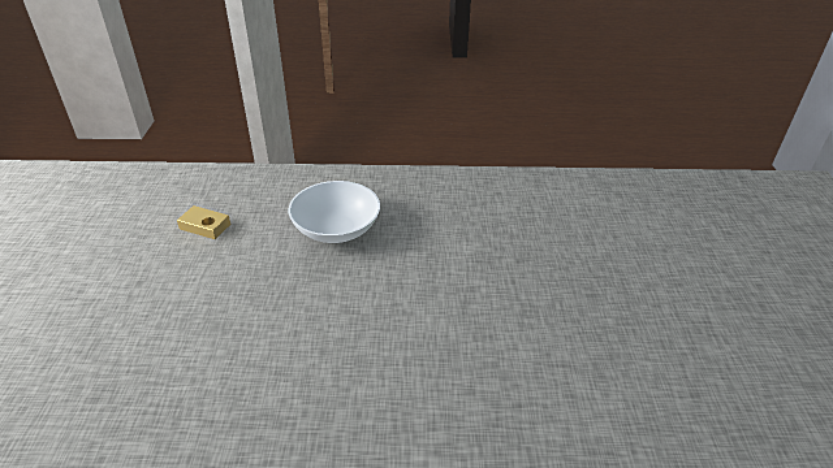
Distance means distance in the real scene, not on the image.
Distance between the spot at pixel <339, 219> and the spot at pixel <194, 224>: 0.22 m
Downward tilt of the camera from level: 39°
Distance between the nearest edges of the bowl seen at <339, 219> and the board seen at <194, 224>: 0.10 m
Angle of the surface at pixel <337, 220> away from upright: 90°
